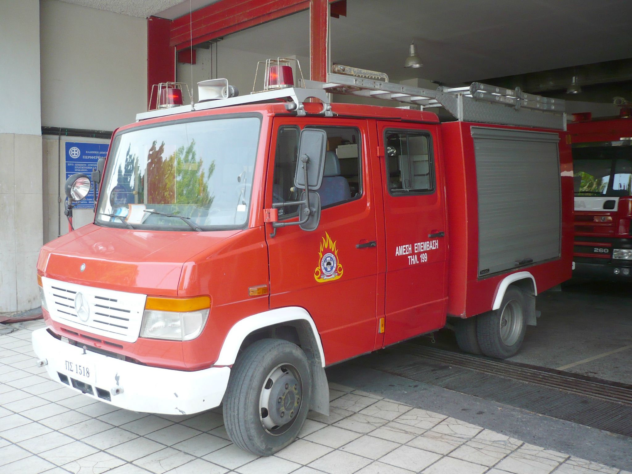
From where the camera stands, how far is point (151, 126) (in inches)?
173

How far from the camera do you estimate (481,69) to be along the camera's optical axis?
1491 cm

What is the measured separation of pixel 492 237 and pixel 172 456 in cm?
345

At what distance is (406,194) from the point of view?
15.6 feet

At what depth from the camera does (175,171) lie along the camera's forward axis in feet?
13.4

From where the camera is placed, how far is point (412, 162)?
16.0 feet

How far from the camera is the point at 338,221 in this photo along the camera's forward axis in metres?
4.15

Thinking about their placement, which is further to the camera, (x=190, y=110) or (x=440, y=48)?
(x=440, y=48)

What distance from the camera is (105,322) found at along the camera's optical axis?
3.63 meters

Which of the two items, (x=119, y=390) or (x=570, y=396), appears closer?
(x=119, y=390)

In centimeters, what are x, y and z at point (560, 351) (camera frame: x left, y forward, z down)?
(-277, 650, 129)

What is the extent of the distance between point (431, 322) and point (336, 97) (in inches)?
148

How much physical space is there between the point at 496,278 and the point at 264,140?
9.89ft

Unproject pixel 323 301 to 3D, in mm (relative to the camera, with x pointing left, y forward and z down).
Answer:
(-54, 4098, 461)

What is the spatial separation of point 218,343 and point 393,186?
2.00m

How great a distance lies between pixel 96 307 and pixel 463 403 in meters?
3.04

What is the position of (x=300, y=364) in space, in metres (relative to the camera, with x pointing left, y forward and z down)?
(0.10, 3.93, 0.87)

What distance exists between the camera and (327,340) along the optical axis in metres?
4.14

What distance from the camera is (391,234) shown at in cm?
458

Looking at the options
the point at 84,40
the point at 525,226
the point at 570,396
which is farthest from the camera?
the point at 84,40

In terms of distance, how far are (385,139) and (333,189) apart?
2.51 feet

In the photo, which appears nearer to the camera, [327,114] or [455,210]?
[327,114]

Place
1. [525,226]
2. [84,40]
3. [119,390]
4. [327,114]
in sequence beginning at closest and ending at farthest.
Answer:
[119,390]
[327,114]
[525,226]
[84,40]
